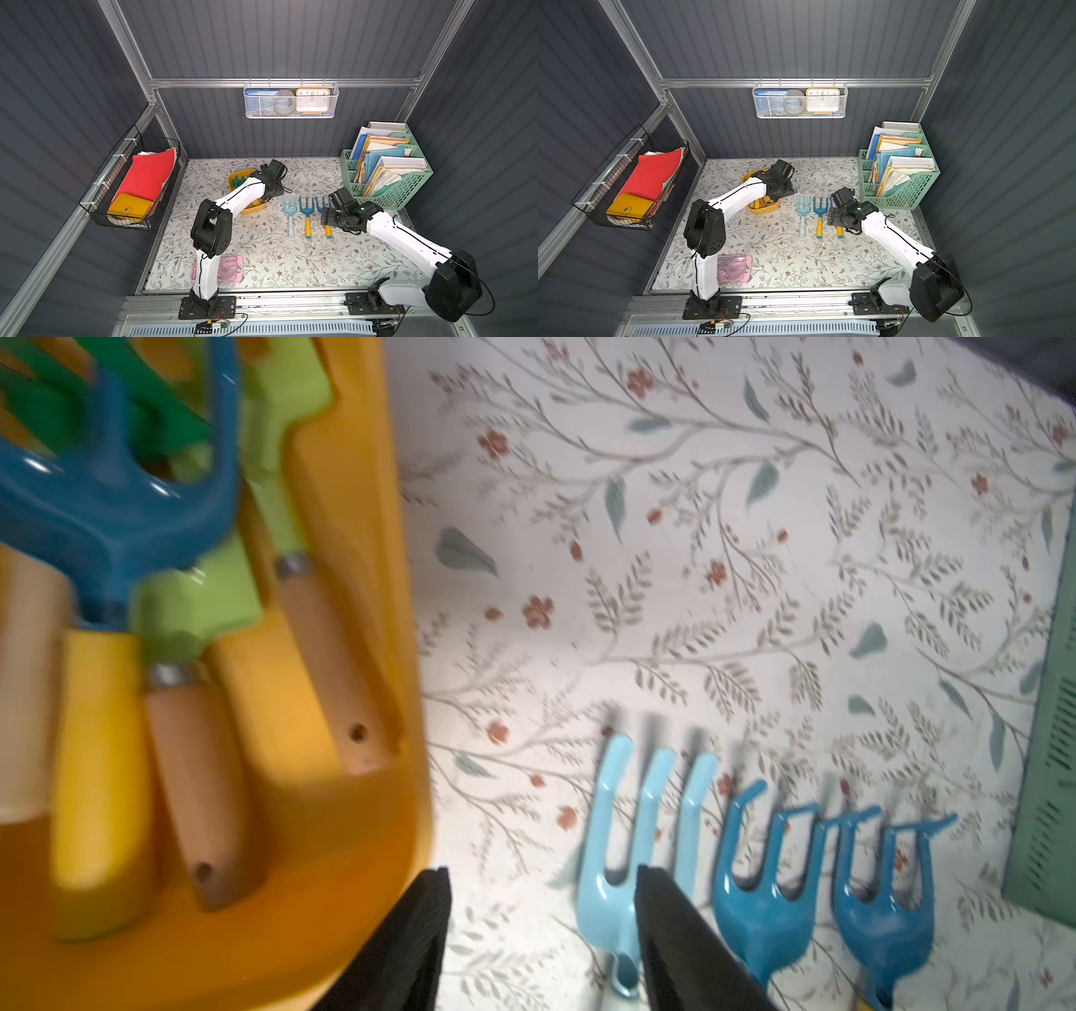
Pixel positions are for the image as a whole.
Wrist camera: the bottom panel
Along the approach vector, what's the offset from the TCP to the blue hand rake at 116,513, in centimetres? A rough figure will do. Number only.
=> 8
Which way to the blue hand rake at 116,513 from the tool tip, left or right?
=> left
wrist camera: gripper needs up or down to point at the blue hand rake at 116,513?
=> up
